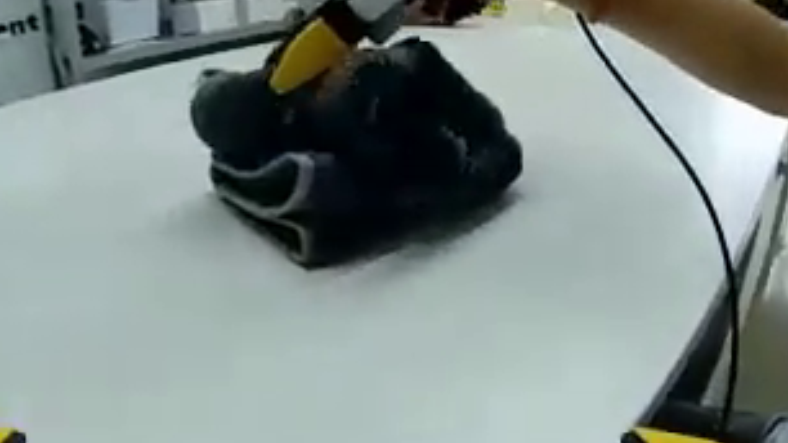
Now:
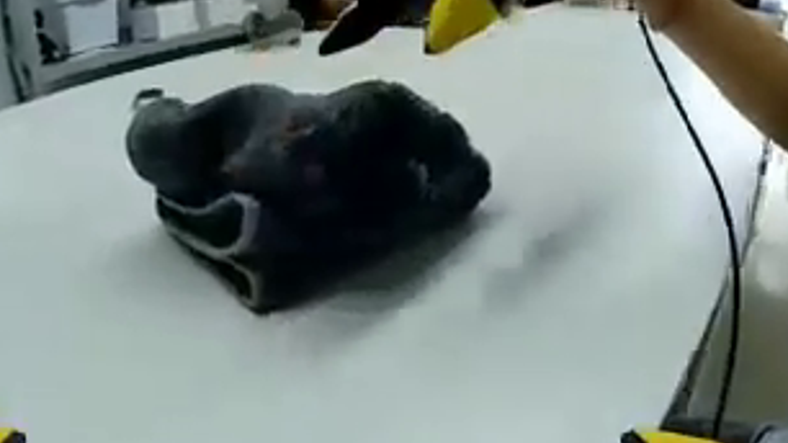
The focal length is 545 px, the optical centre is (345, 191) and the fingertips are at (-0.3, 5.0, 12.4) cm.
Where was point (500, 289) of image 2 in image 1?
[530, 258]
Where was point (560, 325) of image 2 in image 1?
[583, 291]
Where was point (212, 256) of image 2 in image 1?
[263, 216]
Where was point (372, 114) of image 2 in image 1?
[411, 73]
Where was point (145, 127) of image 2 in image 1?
[208, 95]
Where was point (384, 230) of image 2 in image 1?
[425, 200]
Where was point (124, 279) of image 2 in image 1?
[173, 244]
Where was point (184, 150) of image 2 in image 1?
[242, 114]
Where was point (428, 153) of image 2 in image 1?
[467, 127]
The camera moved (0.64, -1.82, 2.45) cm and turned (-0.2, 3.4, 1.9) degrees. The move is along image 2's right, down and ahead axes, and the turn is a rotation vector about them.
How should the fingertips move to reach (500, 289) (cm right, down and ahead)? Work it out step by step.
Same point in image 1: (530, 258)
Lens distortion: small
Corrected for the turn = (530, 258) rotated by (0.2, -3.4, -1.9) degrees = (497, 249)
Disparity in y = 249 - 289 = -40 px
Pixels from centre = 249 - 191 = 58 px
Depth = (focal length * move down - pixels from centre * move ahead) / disparity = (545 * (-1.82) - 58 * 2.45) / (-40) = (-991.9 - 142.1) / (-40) = -1134 / (-40) = 28.4 cm
Right of the camera ≈ 8.5 cm
Down from the camera ≈ 5.3 cm
Offset = (right, down, depth) - fingertips = (8.5, 5.3, 28.4) - (-0.3, 5.0, 12.4) = (8.8, 0.3, 16.0) cm
Between the fingers? no
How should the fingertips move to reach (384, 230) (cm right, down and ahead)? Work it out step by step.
Same point in image 1: (425, 200)
Lens distortion: small
Corrected for the turn = (425, 200) rotated by (0.2, -3.4, -1.9) degrees = (392, 196)
Disparity in y = 196 - 230 = -34 px
Pixels from centre = 196 - 191 = 5 px
Depth = (focal length * move down - pixels from centre * move ahead) / disparity = (545 * (-1.82) - 5 * 2.45) / (-34) = (-991.9 - 12.25) / (-34) = -1004.15 / (-34) = 29.5 cm
Right of the camera = (x - centre x) * depth / focal length = (384 - 345) * 29.5 / 545 = 2.1 cm
Down from the camera = (y - centre y) * depth / focal length = (230 - 191) * 29.5 / 545 = 2.1 cm
Offset = (right, down, depth) - fingertips = (2.1, 2.1, 29.5) - (-0.3, 5.0, 12.4) = (2.4, -2.9, 17.1) cm
Between the fingers? no
